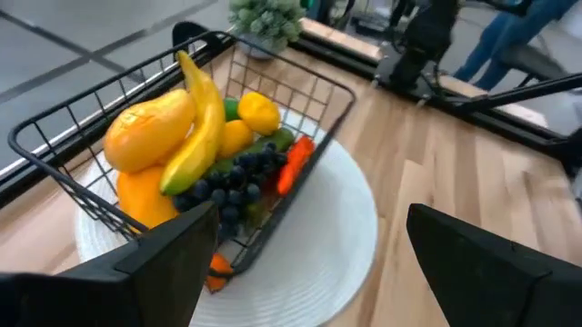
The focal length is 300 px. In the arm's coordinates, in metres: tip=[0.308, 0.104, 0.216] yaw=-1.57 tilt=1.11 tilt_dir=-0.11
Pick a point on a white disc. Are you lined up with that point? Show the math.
White disc: at (317, 245)
Spot straight below the gripper: below the image
Error right in the image: about 0.067 m
Error up in the image: about 0.113 m
Image right, in the arm's axes = (cos(yaw), sin(yaw)) = (cos(-1.57), sin(-1.57)) = (0.001, -1.000)
Image up, in the arm's axes = (-sin(yaw), cos(yaw)) = (1.000, 0.001)
Move = error right * image right + error up * image up = 0.067 * (0.001, -1.000) + 0.113 * (1.000, 0.001) = (0.113, -0.067) m
New position = tip + move = (0.308, 0.104) + (0.113, -0.067) = (0.421, 0.037) m
Length of the move = sqrt(0.113^2 + (-0.067)^2) = 0.131 m
Lined up (within 0.02 m)? 0.131 >= 0.02, so no
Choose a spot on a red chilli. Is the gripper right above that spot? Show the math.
Red chilli: at (296, 163)
Spot straight below the gripper: below the image
Error right in the image: about 0.029 m
Error up in the image: about 0.190 m
Image right, in the arm's axes = (cos(yaw), sin(yaw)) = (cos(-1.57), sin(-1.57)) = (0.001, -1.000)
Image up, in the arm's axes = (-sin(yaw), cos(yaw)) = (1.000, 0.001)
Move = error right * image right + error up * image up = 0.029 * (0.001, -1.000) + 0.190 * (1.000, 0.001) = (0.190, -0.029) m
New position = tip + move = (0.308, 0.104) + (0.190, -0.029) = (0.498, 0.075) m
Length of the move = sqrt(0.190^2 + (-0.029)^2) = 0.192 m
Lined up (within 0.02 m)? 0.192 >= 0.02, so no
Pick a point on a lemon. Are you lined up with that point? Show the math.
Lemon: at (257, 111)
Spot straight below the gripper: below the image
Error right in the image: about -0.026 m
Error up in the image: about 0.258 m
Image right, in the arm's axes = (cos(yaw), sin(yaw)) = (cos(-1.57), sin(-1.57)) = (0.001, -1.000)
Image up, in the arm's axes = (-sin(yaw), cos(yaw)) = (1.000, 0.001)
Move = error right * image right + error up * image up = -0.026 * (0.001, -1.000) + 0.258 * (1.000, 0.001) = (0.258, 0.026) m
New position = tip + move = (0.308, 0.104) + (0.258, 0.026) = (0.566, 0.130) m
Length of the move = sqrt(0.258^2 + 0.026^2) = 0.259 m
Lined up (within 0.02 m)? 0.259 >= 0.02, so no
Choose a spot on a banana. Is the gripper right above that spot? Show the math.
Banana: at (196, 127)
Spot straight below the gripper: below the image
Error right in the image: about -0.094 m
Error up in the image: about 0.207 m
Image right, in the arm's axes = (cos(yaw), sin(yaw)) = (cos(-1.57), sin(-1.57)) = (0.001, -1.000)
Image up, in the arm's axes = (-sin(yaw), cos(yaw)) = (1.000, 0.001)
Move = error right * image right + error up * image up = -0.094 * (0.001, -1.000) + 0.207 * (1.000, 0.001) = (0.207, 0.094) m
New position = tip + move = (0.308, 0.104) + (0.207, 0.094) = (0.515, 0.198) m
Length of the move = sqrt(0.207^2 + 0.094^2) = 0.227 m
Lined up (within 0.02 m)? 0.227 >= 0.02, so no
